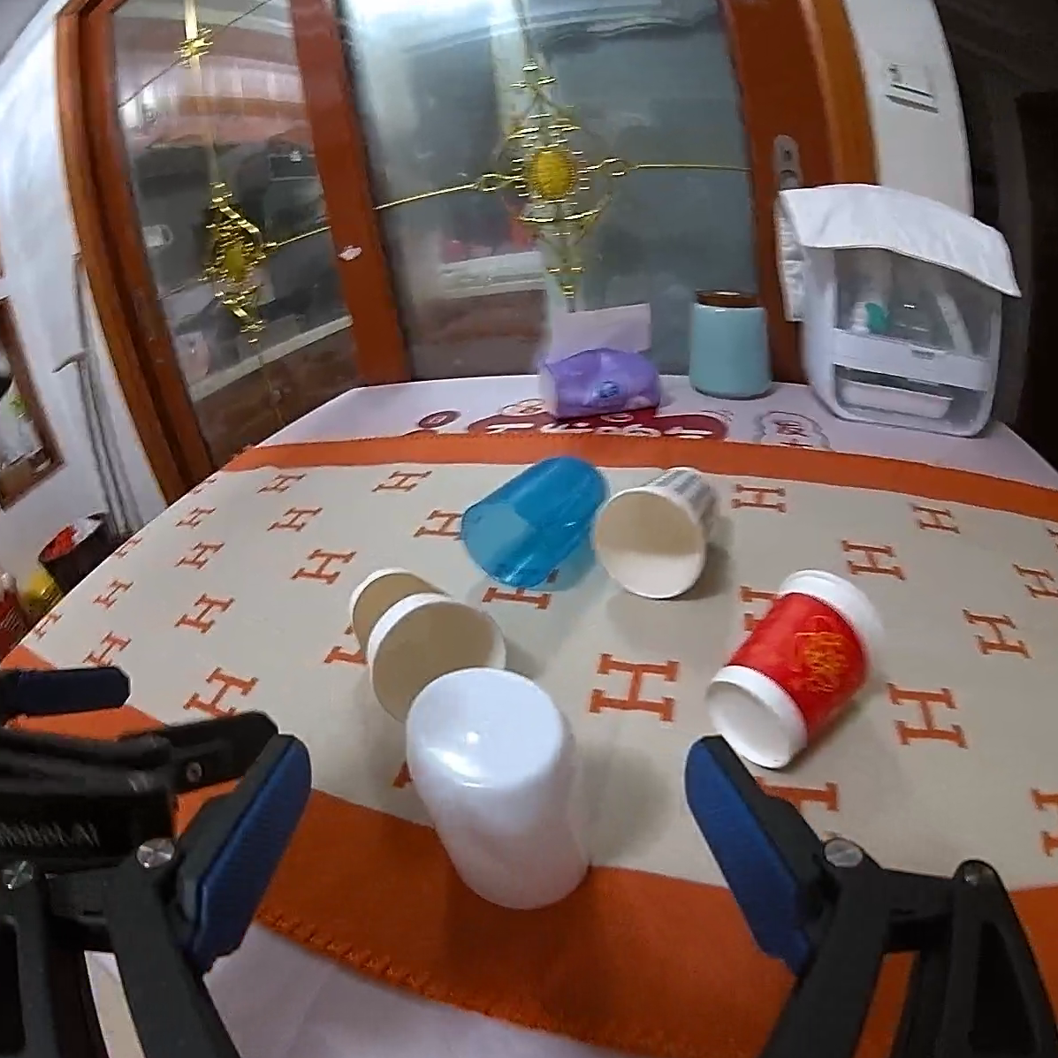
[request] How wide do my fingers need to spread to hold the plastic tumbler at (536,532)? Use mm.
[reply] I'd say 67 millimeters.
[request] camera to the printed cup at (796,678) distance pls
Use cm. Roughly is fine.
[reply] 20 centimeters, roughly.
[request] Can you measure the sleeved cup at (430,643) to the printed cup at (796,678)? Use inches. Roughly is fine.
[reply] Looks like 7 inches.
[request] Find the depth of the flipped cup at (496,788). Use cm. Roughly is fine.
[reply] Its depth is about 15 centimeters.
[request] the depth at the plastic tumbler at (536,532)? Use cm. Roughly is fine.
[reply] 33 centimeters or so.
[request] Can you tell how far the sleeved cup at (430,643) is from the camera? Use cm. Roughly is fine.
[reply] 26 centimeters.
